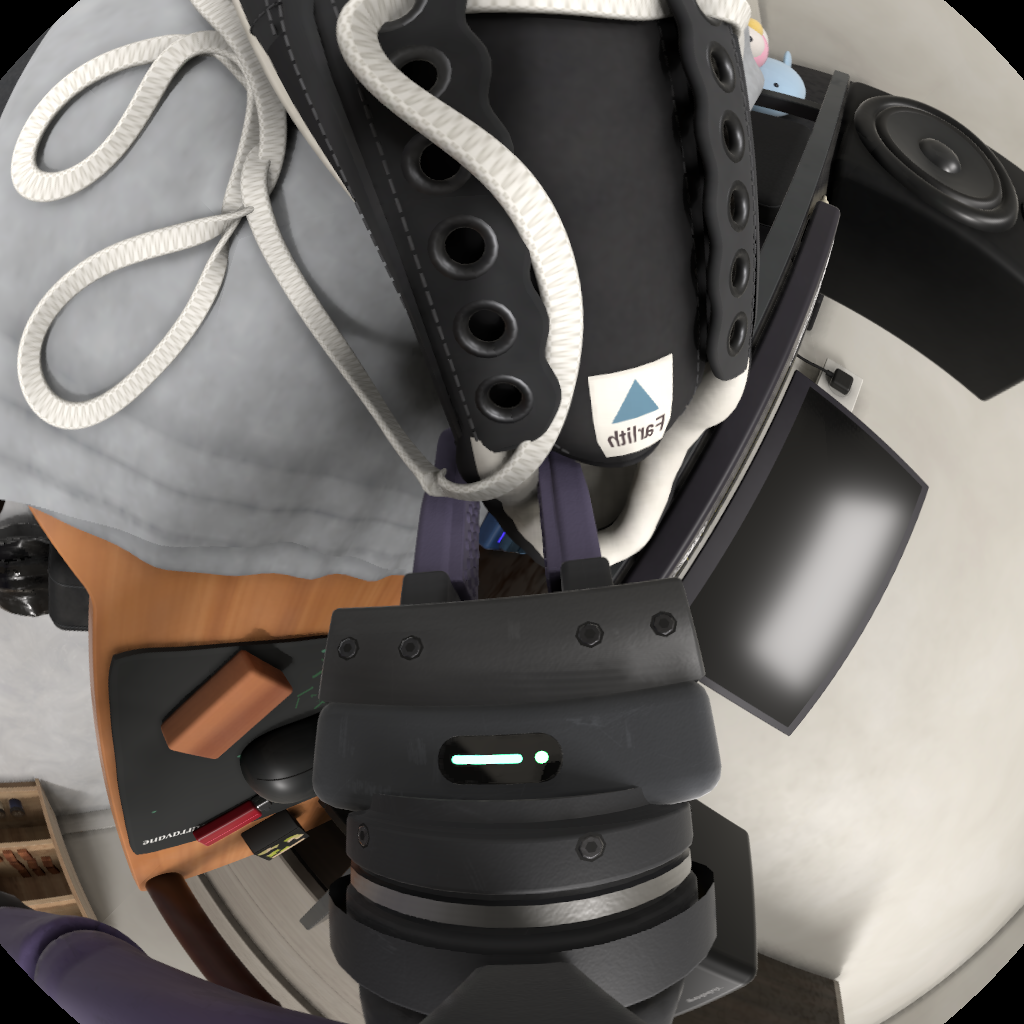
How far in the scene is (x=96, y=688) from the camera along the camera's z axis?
9.3 cm

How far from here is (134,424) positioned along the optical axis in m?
0.076

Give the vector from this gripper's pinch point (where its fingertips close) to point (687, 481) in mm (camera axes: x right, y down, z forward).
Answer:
(84, 9, 47)

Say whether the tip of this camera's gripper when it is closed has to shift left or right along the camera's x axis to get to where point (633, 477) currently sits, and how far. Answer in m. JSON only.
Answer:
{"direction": "right", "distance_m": 0.049}

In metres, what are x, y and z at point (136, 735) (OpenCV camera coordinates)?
(-0.183, 0.109, 0.113)

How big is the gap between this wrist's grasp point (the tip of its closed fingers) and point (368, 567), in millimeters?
109

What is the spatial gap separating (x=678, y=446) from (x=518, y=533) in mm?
61

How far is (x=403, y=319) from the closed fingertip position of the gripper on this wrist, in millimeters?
62

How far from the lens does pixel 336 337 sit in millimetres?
104

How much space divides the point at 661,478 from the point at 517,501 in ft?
0.193

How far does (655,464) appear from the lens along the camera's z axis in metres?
0.132

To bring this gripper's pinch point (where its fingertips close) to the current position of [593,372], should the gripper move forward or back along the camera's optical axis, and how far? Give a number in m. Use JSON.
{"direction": "back", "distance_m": 0.055}

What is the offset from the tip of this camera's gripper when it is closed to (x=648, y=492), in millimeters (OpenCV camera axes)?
(53, 16, 15)

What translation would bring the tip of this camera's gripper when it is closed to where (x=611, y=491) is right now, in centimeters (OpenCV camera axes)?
(4.7, 1.4, 4.8)

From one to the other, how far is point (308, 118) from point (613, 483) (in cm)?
16.8

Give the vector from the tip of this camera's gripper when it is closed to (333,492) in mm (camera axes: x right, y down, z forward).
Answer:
(-69, 16, 23)

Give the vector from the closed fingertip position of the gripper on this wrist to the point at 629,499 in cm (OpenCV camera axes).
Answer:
(4.8, 1.9, 2.5)

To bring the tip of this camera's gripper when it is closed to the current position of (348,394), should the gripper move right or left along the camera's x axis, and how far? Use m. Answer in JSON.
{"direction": "left", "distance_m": 0.057}

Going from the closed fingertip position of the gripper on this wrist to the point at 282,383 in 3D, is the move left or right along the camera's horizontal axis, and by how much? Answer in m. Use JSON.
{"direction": "left", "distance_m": 0.072}

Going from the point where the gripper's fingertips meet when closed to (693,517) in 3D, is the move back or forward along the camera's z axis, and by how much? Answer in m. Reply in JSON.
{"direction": "forward", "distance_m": 0.043}
